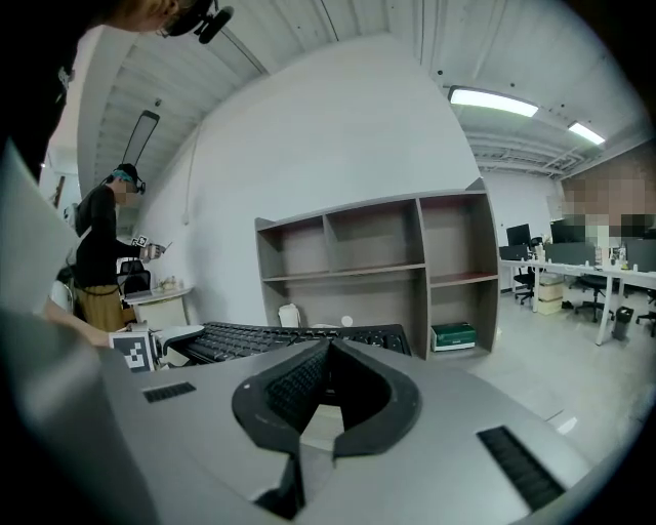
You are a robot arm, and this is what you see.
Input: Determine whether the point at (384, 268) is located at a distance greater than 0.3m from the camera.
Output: Yes
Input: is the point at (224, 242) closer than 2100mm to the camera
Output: Yes
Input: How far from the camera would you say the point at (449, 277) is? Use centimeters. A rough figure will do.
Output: 47cm
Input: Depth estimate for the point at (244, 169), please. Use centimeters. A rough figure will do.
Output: 81cm
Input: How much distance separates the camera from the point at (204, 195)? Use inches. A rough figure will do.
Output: 38in
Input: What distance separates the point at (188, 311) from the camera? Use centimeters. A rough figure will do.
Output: 113cm
